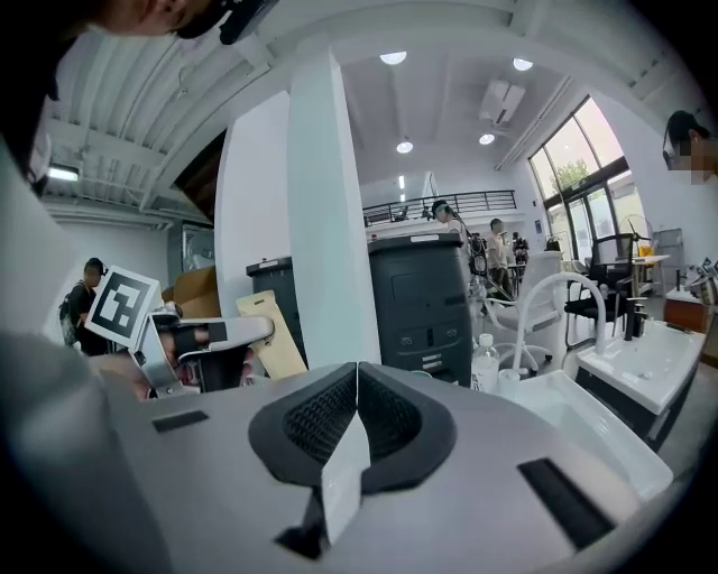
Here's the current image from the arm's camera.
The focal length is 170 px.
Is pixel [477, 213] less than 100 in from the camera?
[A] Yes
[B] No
B
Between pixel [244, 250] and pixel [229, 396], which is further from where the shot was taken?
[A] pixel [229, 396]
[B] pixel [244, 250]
B
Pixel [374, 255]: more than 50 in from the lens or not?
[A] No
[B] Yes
A
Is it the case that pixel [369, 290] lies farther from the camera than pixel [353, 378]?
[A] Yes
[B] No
A
